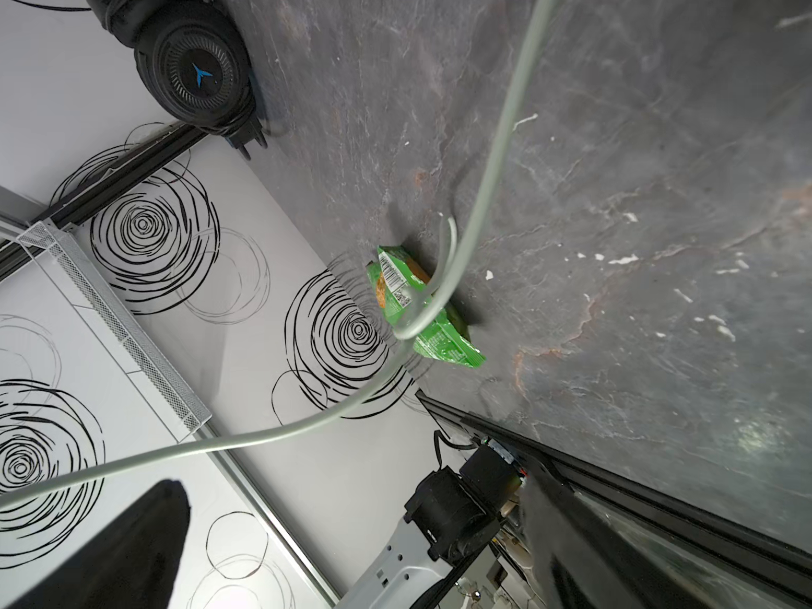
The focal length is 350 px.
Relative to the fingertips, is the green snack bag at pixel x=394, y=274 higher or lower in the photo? Higher.
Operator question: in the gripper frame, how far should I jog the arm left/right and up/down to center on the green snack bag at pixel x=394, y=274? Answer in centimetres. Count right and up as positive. [+3.9, -3.7]
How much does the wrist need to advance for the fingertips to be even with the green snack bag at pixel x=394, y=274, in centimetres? 22.0
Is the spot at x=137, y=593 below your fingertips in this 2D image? Yes.
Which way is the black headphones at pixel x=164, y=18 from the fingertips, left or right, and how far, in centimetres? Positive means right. -16.0
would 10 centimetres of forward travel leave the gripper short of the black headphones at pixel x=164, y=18 Yes.
